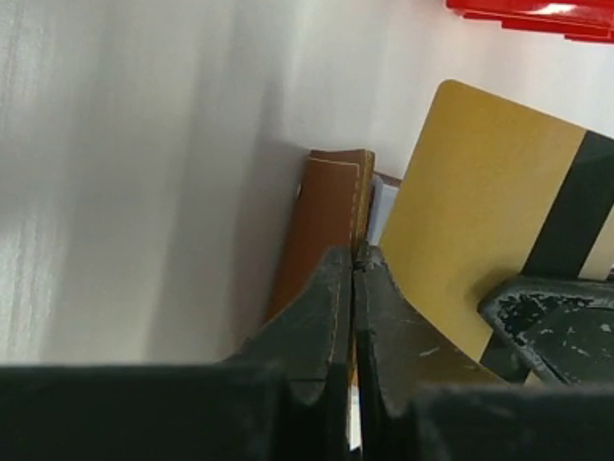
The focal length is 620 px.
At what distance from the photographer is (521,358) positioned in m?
0.149

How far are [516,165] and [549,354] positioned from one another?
46mm

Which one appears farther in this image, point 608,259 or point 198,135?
point 198,135

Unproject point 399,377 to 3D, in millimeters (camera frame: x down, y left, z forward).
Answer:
(17, -11, 75)

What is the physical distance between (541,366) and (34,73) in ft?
0.449

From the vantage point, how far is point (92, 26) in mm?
149

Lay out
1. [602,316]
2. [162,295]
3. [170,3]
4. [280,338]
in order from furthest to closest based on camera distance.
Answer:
[162,295], [170,3], [602,316], [280,338]

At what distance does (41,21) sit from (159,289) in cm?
8.1

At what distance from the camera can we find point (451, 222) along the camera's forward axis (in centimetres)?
14.6

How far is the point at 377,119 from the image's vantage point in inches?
9.98

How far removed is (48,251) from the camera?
15.6 centimetres

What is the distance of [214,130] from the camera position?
187 mm

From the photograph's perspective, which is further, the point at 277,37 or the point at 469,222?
the point at 277,37

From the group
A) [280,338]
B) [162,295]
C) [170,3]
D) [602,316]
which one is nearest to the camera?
[280,338]

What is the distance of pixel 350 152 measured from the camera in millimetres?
204

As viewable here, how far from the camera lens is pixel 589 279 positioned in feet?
0.478

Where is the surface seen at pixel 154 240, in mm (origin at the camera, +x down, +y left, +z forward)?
(2, 43, 181)

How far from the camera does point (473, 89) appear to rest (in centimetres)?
13.7

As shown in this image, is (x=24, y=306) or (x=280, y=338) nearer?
(x=280, y=338)

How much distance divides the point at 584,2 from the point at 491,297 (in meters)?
0.150

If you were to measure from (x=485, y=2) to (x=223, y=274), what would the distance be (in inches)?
5.56

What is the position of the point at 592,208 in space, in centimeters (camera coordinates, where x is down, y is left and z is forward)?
(-0.5, -6.7, 14.0)
